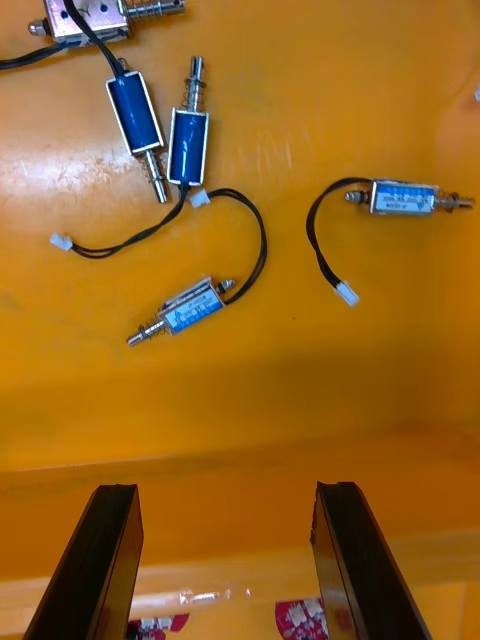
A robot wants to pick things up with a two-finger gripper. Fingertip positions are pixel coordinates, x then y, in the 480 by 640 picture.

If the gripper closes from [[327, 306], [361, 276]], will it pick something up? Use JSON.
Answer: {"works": true}

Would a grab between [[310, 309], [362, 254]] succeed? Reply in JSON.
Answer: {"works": true}

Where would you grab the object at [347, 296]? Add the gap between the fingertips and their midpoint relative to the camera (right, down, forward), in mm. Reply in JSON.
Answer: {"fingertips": [[312, 298], [355, 258]], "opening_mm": 28, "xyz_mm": [51, -16, 195]}

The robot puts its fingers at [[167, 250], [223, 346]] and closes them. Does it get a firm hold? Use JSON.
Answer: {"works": true}

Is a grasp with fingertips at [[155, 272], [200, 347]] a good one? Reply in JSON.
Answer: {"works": true}

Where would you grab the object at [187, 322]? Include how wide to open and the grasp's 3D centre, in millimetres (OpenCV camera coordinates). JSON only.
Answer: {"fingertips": [[160, 279], [198, 340]], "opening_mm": 36, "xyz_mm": [-25, 0, 196]}

